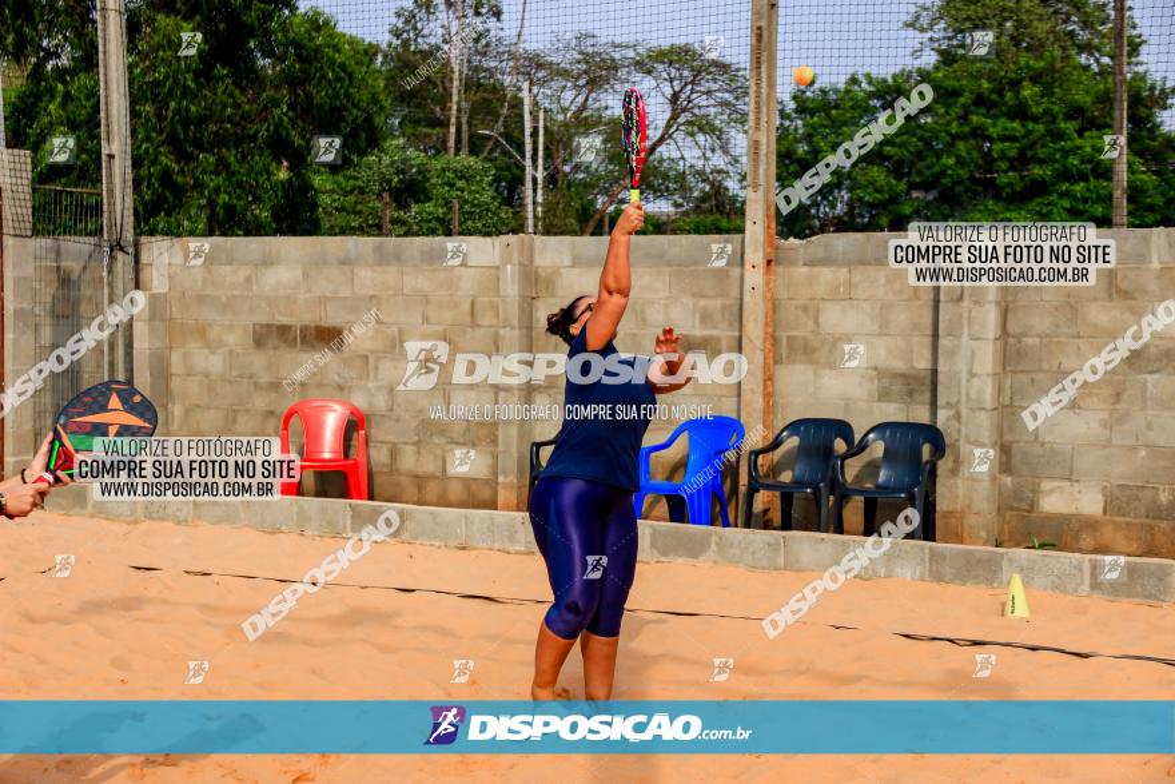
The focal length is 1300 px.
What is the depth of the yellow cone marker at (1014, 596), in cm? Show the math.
Edges: (1016, 573), (1016, 618)
Real span across the view ≈ 23.8 cm
Span in the image = 618 - 573 = 45 px
Distance = focal length · real span / span in the image = 1300 · 23.8 / 45 = 687.6 cm
